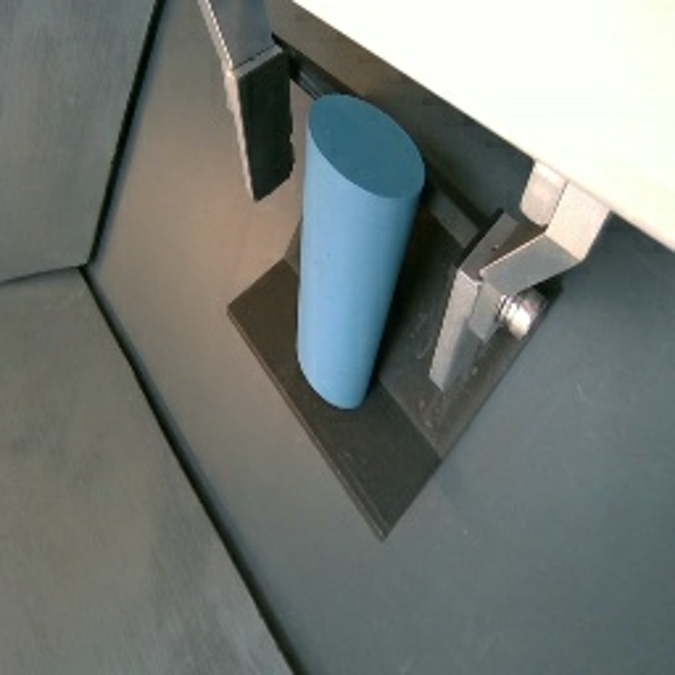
Input: Ranking the spot at pixel (478, 536) and the spot at pixel (64, 46) by distance from the camera, which comes out farther? Use a full sentence.
Output: Checking the spot at pixel (478, 536) against the spot at pixel (64, 46), the farther from the camera turns out to be the spot at pixel (64, 46).
Input: In this photo, does the spot at pixel (494, 454) lie less than 500 mm from the point the shot was taken from? (yes/no)
Output: Yes.
Input: is the camera less than 100 mm away from the spot at pixel (502, 162)
(yes/no)
Output: No.
Input: I'm trying to tell which is farther from the camera, the spot at pixel (341, 69) or the spot at pixel (523, 357). Use a full sentence.
Output: In terms of distance to the camera, between the spot at pixel (341, 69) and the spot at pixel (523, 357) the larger belongs to the spot at pixel (341, 69).
Input: please estimate depth for the spot at pixel (362, 634)
Use a full sentence.
Output: In camera coordinates, the spot at pixel (362, 634) has a depth of 236 mm.
